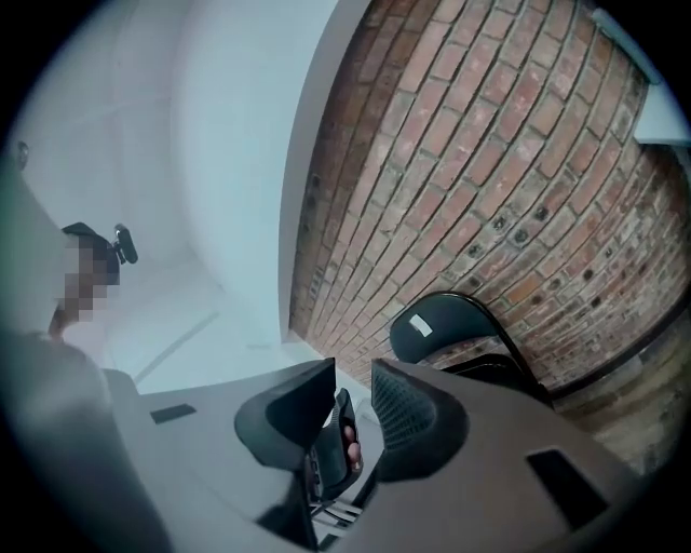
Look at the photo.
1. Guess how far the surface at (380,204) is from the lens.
0.416 m
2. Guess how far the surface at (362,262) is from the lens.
0.554 m
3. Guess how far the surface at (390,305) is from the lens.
0.583 m
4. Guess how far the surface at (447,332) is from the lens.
0.426 m
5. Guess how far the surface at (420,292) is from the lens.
0.488 m
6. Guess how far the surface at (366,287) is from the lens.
0.602 m
